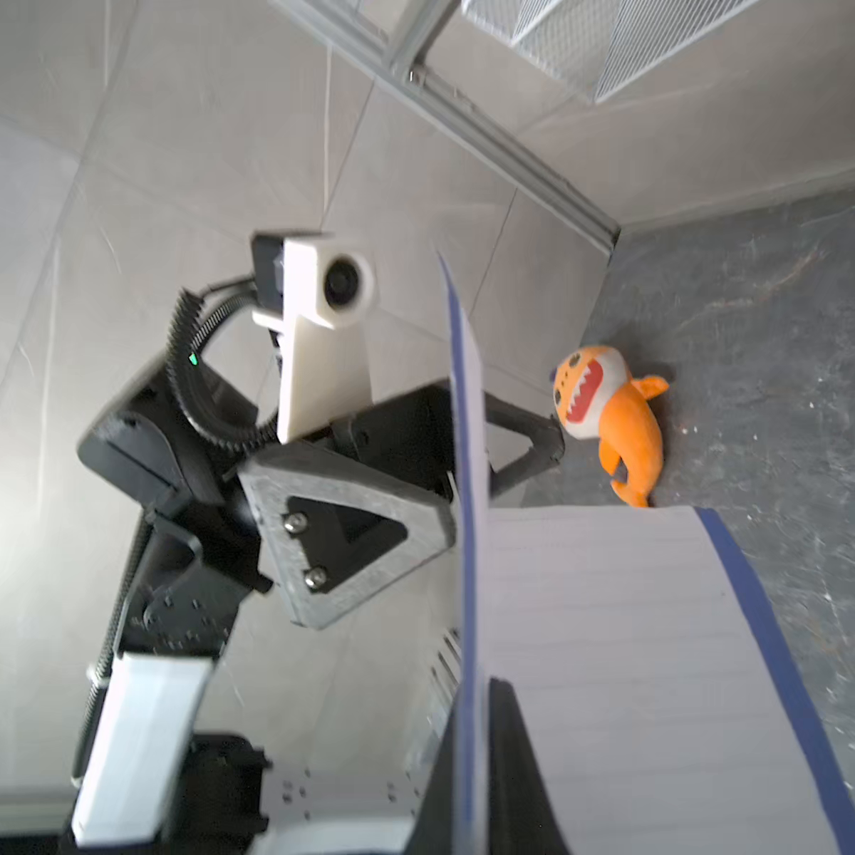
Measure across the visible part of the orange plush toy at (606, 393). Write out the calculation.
True span ≈ 17.7 cm
Opposite edges: (574, 352), (662, 464)
Span in pixels = √((662 - 574)² + (464 - 352)²) = 142 px
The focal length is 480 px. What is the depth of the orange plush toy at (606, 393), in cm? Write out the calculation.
Depth = focal length × true span / span in pixels = 480 × 17.7 / 142 = 59.8 cm
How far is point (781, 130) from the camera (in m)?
0.500
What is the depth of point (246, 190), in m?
0.598
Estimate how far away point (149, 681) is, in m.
0.265
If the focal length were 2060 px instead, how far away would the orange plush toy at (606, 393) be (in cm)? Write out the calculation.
Depth = focal length × true span / span in pixels = 2060 × 17.7 / 142 = 256.8 cm
